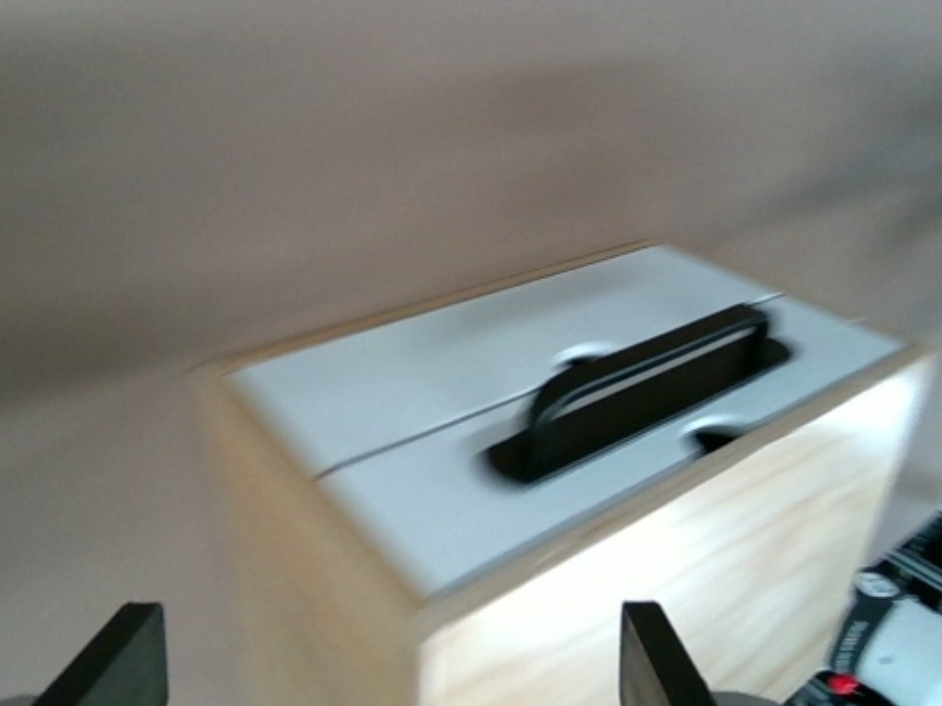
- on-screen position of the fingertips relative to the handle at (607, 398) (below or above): below
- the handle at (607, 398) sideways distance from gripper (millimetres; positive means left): -81
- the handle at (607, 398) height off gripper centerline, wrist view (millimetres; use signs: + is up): 16
